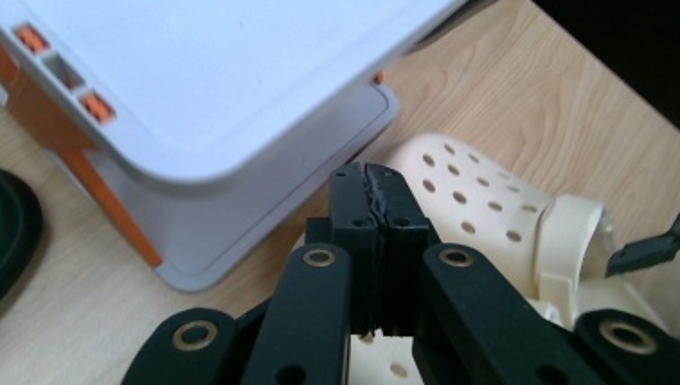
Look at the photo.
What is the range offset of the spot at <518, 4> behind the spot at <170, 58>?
0.385 meters
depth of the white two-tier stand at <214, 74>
0.117 meters
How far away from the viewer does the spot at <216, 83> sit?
0.116 meters
